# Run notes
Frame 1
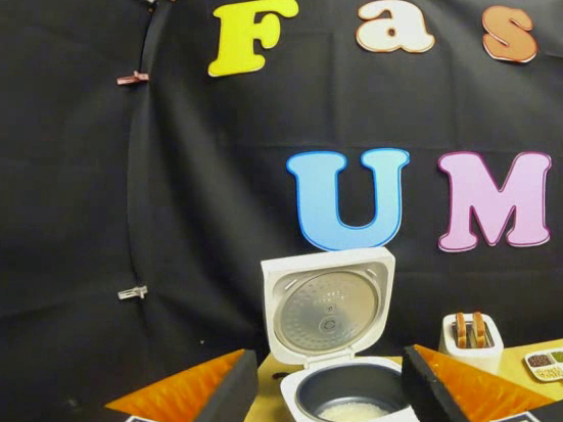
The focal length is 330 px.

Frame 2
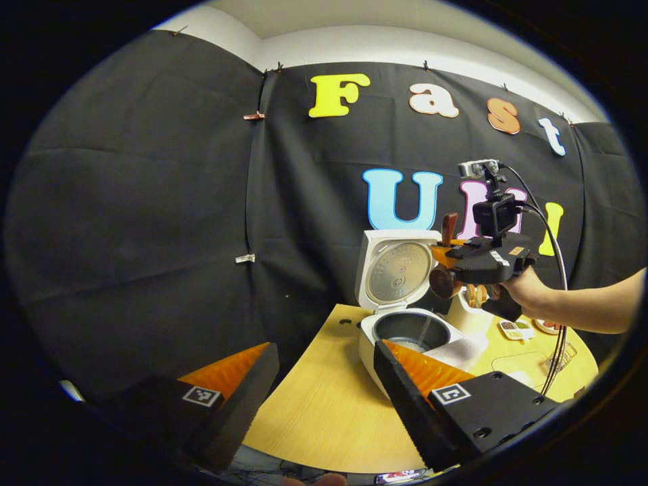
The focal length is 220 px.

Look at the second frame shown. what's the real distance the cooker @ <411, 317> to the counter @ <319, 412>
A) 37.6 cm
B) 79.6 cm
A
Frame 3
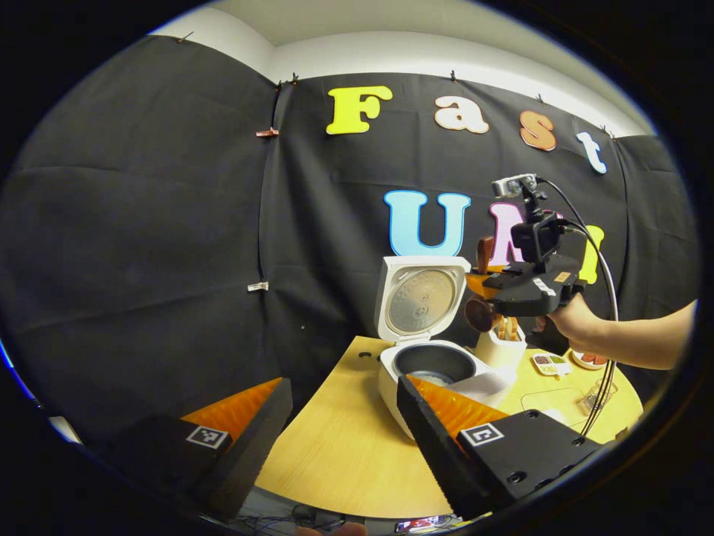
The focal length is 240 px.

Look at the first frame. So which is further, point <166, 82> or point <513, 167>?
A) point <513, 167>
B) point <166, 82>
B
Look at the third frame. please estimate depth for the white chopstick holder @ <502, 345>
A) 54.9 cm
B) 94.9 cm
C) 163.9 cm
A
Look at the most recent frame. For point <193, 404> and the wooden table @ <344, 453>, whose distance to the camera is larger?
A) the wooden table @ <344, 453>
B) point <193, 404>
B
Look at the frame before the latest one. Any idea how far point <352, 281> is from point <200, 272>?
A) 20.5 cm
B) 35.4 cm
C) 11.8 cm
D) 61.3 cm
D
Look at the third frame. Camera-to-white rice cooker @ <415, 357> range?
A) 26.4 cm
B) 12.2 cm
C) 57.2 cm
C
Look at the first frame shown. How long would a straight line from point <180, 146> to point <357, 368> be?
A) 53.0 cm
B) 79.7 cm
B
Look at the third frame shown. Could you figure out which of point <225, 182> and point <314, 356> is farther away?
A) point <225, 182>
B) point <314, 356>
B
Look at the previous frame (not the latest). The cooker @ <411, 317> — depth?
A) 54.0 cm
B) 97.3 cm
A
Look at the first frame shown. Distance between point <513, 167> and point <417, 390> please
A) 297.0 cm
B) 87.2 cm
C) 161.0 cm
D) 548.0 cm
B
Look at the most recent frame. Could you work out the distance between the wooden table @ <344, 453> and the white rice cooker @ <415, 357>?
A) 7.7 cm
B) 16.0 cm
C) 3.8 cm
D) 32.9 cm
D
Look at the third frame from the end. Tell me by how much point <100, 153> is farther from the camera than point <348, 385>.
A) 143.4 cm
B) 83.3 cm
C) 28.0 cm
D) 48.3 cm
C
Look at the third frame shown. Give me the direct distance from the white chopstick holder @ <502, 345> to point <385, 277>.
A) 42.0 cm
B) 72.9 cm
A
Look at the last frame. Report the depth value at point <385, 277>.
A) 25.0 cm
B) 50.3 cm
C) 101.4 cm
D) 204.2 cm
B
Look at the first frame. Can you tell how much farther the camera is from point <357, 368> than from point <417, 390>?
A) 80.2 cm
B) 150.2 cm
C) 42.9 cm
C
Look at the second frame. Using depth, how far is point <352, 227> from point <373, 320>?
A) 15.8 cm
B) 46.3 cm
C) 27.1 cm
B
